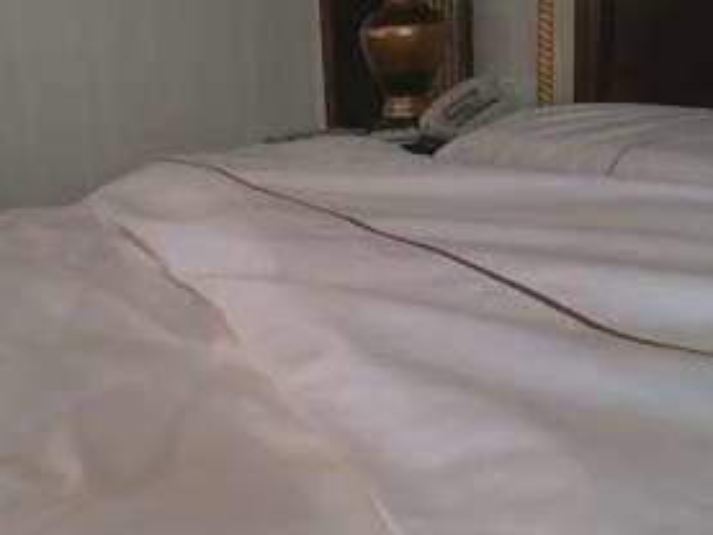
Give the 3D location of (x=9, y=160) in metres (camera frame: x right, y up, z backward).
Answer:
(-1.225, 0.378, -3.501)

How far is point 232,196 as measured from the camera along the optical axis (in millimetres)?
1066

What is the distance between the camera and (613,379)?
1.596 ft

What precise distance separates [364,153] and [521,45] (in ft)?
4.250

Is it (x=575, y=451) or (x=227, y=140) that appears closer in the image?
(x=575, y=451)

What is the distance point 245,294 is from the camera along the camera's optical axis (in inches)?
31.85

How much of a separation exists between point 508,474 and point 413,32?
2150 mm

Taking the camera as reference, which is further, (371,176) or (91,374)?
(371,176)

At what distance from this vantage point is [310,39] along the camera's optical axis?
380.9cm

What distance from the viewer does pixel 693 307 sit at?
0.551m

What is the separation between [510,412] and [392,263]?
0.868 ft

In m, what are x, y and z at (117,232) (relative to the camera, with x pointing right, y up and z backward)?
(-0.305, 0.044, -1.271)

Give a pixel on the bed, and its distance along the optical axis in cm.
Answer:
(220,379), 78.9 cm

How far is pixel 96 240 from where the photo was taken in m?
1.191

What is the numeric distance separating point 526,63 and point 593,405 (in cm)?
207.7

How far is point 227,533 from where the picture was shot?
0.492 m

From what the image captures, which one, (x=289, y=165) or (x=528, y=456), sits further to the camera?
(x=289, y=165)

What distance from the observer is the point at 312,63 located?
3.830 meters
